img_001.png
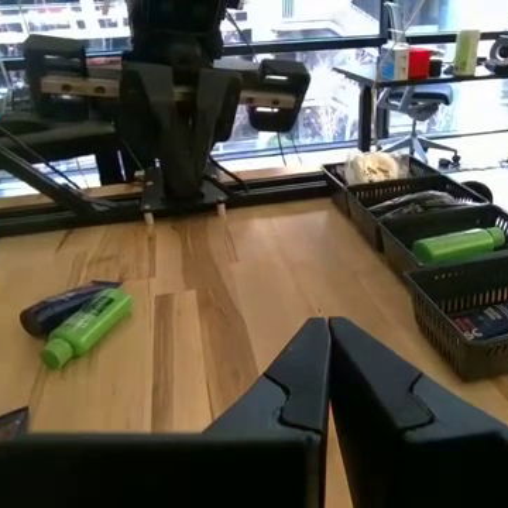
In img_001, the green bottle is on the left.
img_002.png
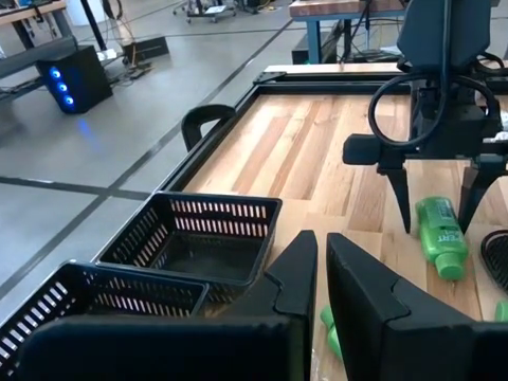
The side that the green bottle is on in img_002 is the right.
